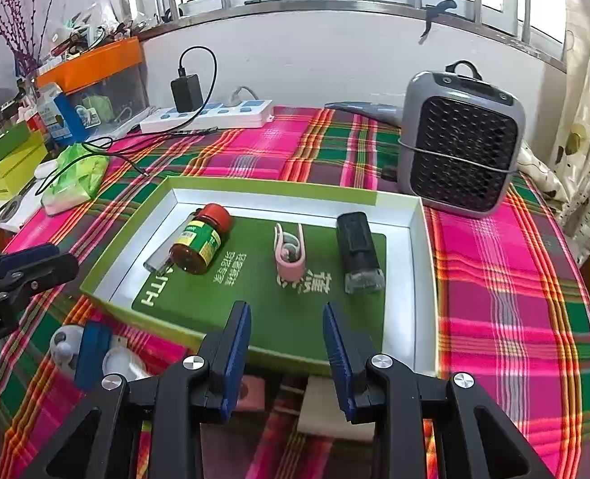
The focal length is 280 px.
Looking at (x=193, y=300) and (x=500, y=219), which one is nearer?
(x=193, y=300)

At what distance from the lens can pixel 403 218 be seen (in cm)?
22.8

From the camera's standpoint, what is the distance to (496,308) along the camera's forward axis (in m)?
0.17

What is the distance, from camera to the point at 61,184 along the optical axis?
0.897 feet

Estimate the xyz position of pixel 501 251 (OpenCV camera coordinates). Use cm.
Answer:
(19.8, 1.2, 21.2)

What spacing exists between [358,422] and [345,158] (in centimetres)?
31.1

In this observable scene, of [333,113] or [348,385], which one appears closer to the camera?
[348,385]

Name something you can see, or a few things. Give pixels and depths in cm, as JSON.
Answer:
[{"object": "black block", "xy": [359, 249], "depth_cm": 19.1}, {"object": "pink clip", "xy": [289, 253], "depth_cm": 20.6}, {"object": "grey fan heater", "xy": [461, 154], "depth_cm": 20.1}, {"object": "red cap", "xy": [217, 217], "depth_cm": 21.6}, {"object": "shallow green-rimmed tray", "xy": [416, 262], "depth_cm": 20.0}]

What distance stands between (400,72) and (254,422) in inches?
24.84

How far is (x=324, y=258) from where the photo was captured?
0.22m

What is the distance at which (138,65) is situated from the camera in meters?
0.53

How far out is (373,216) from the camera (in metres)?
0.23

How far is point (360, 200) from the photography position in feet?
0.74

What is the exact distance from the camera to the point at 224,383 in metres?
0.07

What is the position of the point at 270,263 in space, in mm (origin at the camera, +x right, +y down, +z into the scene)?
(-19, 19, 215)

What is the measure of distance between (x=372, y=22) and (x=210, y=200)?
498 mm

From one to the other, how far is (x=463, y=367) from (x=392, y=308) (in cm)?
6.8

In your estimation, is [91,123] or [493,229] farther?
[91,123]
